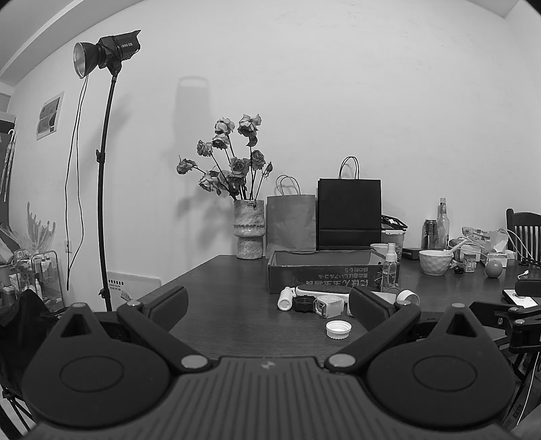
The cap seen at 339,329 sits 364 mm from the camera.
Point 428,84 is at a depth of 956 mm.
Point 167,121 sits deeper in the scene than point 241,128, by 370 mm.
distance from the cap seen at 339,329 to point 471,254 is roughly 653 mm
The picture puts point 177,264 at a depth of 1192 mm.
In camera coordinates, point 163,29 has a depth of 1138 mm.
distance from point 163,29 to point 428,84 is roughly 1591 mm
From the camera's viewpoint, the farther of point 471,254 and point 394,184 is point 394,184.
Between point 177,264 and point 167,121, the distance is 734 mm.
